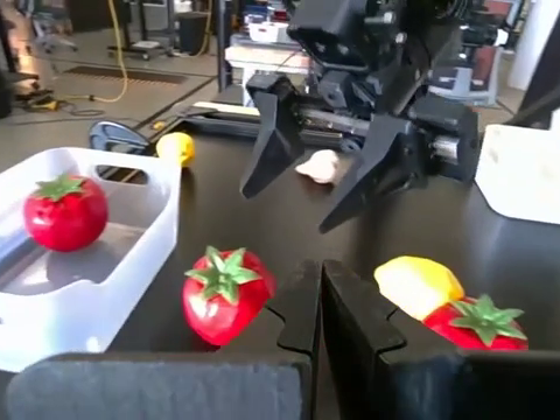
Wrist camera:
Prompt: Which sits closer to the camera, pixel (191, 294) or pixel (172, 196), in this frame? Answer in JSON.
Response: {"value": "pixel (191, 294)"}

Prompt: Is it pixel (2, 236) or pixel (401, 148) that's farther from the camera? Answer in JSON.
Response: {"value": "pixel (2, 236)"}

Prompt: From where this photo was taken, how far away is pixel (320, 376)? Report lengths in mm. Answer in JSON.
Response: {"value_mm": 260}

